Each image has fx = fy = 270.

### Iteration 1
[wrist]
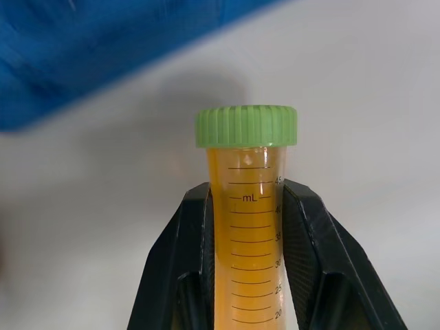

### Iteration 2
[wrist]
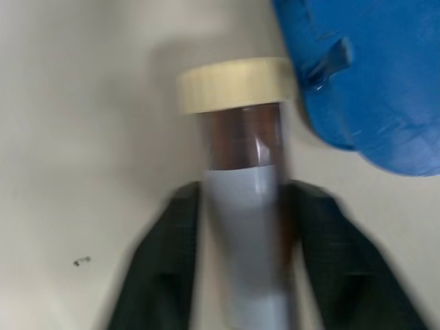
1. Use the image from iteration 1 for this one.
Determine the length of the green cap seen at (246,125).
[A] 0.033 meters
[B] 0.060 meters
A
